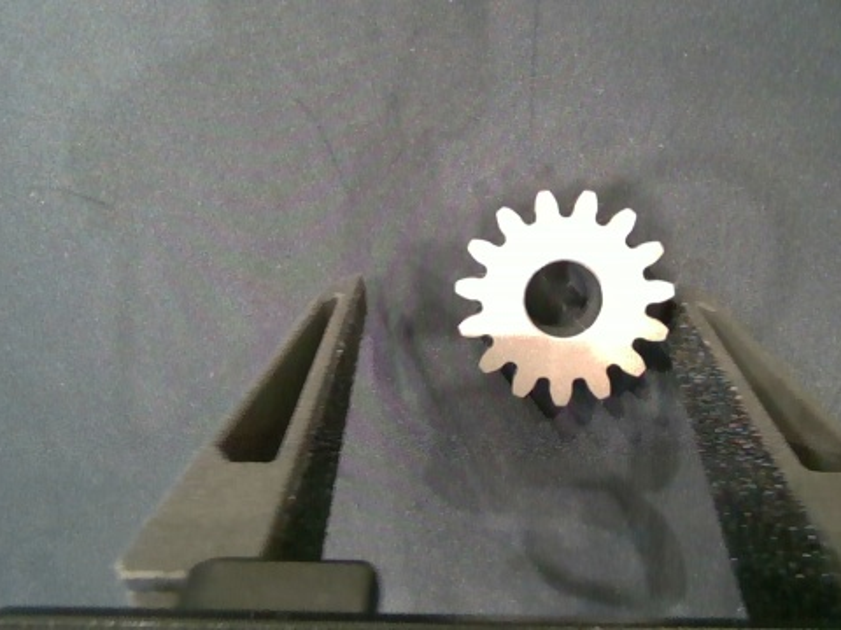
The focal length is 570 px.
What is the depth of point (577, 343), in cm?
11.2
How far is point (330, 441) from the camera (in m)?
0.090
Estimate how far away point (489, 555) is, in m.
0.145
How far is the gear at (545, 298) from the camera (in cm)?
10.9
